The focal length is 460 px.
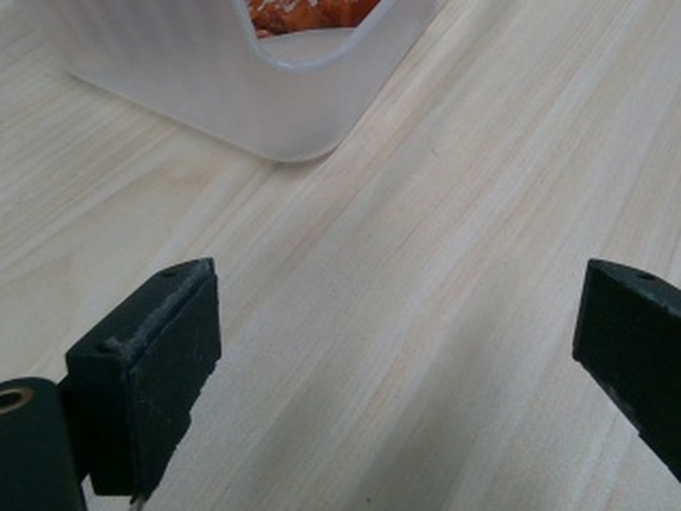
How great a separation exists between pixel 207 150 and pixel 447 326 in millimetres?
113

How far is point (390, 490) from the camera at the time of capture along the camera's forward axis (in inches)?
4.82

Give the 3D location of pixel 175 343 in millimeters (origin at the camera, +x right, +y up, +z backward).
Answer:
(-27, -14, -76)

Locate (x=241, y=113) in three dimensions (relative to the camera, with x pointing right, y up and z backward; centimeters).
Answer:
(-3.2, 4.6, -15.2)

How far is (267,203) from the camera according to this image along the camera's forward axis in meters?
0.169

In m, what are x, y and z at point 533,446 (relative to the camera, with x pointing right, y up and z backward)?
(0.054, -0.053, -0.127)

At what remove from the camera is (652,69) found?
0.205 metres

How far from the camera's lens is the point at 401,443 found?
12.8 centimetres

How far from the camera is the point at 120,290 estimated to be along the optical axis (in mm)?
153

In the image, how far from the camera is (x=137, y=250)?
160 millimetres

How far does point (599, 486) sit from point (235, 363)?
108 millimetres

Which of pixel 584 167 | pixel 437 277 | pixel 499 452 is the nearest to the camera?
pixel 499 452

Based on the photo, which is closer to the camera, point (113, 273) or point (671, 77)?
point (113, 273)

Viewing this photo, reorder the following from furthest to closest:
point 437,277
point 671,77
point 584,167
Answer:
point 671,77
point 584,167
point 437,277

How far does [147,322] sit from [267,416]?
0.236 ft

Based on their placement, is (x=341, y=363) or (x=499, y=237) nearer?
(x=341, y=363)

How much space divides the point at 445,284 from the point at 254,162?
0.281 ft

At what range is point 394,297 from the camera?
0.150m

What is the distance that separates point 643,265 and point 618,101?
0.082m

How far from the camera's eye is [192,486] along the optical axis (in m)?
0.124

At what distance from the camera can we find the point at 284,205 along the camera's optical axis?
0.554ft

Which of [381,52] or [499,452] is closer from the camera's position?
[499,452]

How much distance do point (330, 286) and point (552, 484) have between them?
3.36 inches
